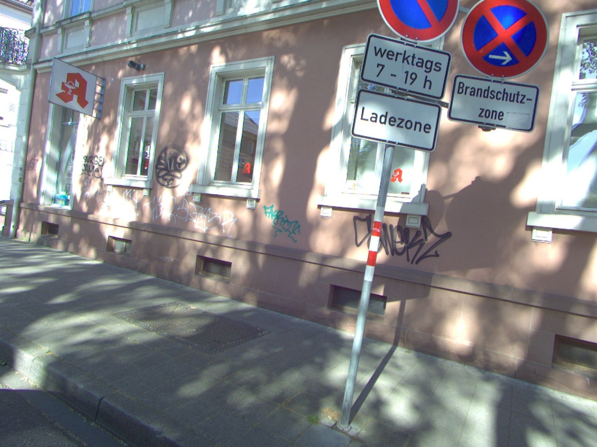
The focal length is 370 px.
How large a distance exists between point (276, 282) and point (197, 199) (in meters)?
2.11

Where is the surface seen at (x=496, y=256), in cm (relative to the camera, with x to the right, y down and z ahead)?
(213, 34, 390)

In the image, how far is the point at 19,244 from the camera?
885 centimetres

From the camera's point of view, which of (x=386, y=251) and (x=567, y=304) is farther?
(x=386, y=251)

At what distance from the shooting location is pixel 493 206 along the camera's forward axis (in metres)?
3.95

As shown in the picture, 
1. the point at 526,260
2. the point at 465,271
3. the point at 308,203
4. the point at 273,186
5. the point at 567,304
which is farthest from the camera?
the point at 273,186

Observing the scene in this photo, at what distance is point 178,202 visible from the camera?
6552mm

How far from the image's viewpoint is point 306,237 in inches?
202

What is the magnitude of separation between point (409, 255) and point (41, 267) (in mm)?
6289

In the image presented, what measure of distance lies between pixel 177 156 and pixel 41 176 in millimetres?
4833

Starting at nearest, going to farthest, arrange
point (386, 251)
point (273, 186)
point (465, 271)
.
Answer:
point (465, 271)
point (386, 251)
point (273, 186)

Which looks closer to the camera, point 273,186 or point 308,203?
point 308,203

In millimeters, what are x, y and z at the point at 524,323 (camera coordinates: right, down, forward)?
(2289, 978, 3641)

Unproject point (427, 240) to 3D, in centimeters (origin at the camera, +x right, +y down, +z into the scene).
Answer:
(151, 20, 428)

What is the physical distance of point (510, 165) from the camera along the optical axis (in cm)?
387

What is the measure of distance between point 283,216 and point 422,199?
1970 millimetres

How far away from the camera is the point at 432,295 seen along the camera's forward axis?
13.5 ft

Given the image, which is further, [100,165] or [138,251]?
[100,165]

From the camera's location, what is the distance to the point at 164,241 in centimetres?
659

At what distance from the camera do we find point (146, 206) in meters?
6.99

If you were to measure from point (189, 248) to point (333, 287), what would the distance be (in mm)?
2721

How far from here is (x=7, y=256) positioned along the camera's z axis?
7.31 meters

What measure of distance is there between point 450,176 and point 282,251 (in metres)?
2.39
